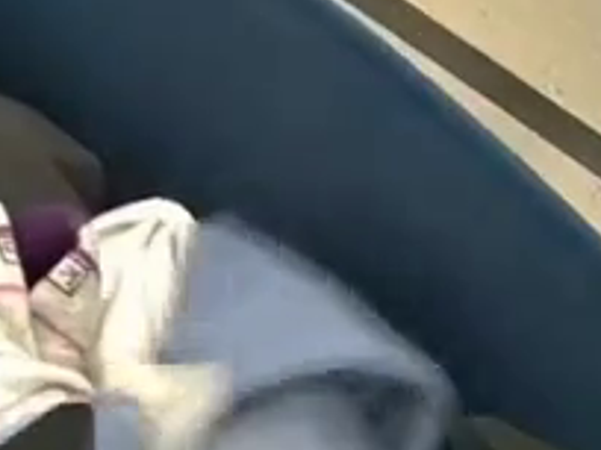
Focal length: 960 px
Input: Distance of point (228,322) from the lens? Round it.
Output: 0.23 m
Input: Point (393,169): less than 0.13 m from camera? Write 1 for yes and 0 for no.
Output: 0
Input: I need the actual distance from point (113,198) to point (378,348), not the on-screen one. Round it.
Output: 0.15 m
